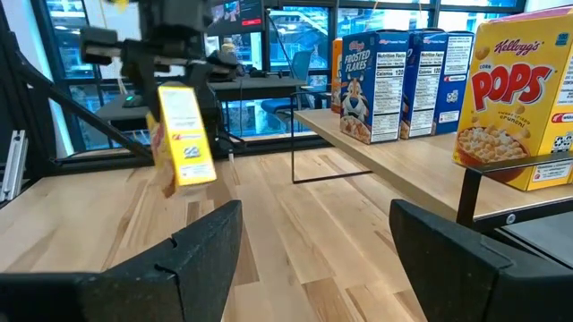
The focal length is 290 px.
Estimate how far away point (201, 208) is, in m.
0.501
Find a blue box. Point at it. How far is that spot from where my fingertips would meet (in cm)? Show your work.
Where the fingertips would meet: at (320, 210), depth ≈ 10.9 cm
Blue box: at (460, 38), depth ≈ 33.0 cm
Ahead = object depth - fingertip depth = 33.0 - 10.9 = 22.1 cm
Right of the fingertips ≈ 18.3 cm
Down from the fingertips ≈ -15.9 cm
Straight-line distance = sqrt(ahead^2 + right^2 + down^2) = sqrt(22.1^2 + 18.3^2 + (-15.9)^2) = 32.8 cm
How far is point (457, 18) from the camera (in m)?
3.695
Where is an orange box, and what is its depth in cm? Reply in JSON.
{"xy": [333, 105], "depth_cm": 52.1}
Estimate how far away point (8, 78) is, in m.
0.556
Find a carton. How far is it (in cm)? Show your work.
Position in the image: (428, 39)
Edge pixels: (416, 136), (429, 30)
Size in pixels = sqrt((429 - 416)^2 + (136 - 30)^2) = 107 px
Real size ≈ 11.8 cm
Distance from the camera = focal length * real size / size in pixels = 290 * 11.8 / 107 = 32.0 cm
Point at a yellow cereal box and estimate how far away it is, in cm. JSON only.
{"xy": [516, 119], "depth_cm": 21.3}
